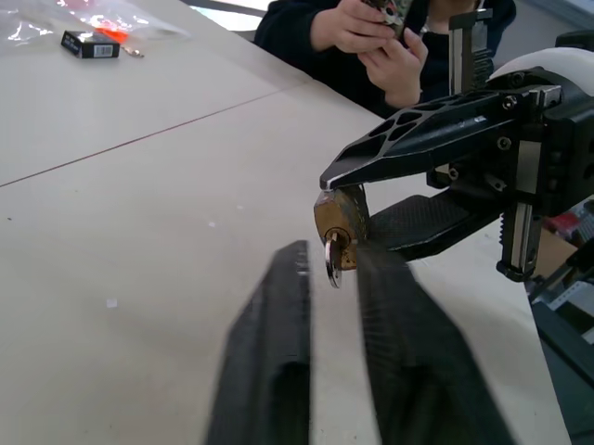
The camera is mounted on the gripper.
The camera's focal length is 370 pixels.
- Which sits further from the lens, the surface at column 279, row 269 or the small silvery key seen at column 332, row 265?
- the small silvery key seen at column 332, row 265
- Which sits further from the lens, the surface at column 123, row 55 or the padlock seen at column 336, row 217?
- the surface at column 123, row 55
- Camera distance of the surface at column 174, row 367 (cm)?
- 15.9 cm
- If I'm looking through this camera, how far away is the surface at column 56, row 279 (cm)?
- 16.5 cm
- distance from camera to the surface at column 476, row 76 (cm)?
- 15.6 cm
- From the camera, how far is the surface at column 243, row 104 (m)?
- 0.428 m
